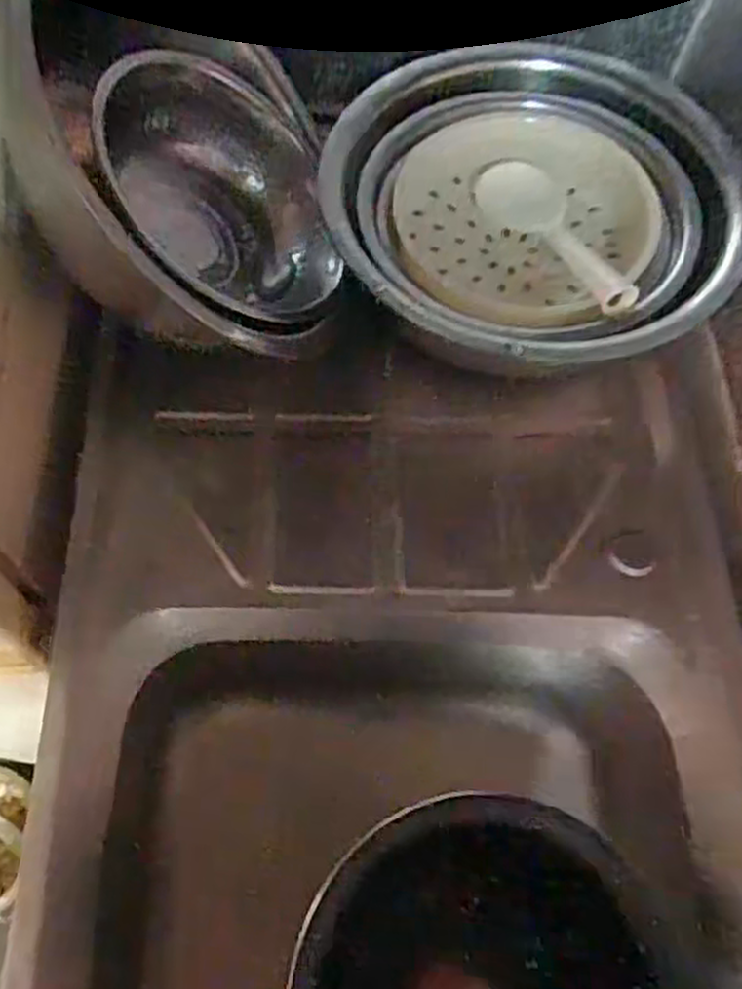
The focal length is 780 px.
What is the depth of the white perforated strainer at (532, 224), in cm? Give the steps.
Edges: (380, 223), (672, 223)
Real span ≈ 25.2 cm
Span in pixels = 672 - 380 = 292 px
Distance from the camera = focal length · real span / span in pixels = 780 · 25.2 / 292 = 67.3 cm
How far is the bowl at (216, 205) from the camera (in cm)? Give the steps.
Edges: (115, 60), (321, 308)
Real span ≈ 27.1 cm
Span in pixels = √((321 - 115)² + (308 - 60)²) = 322 px
Distance from the camera = focal length · real span / span in pixels = 780 · 27.1 / 322 = 65.6 cm
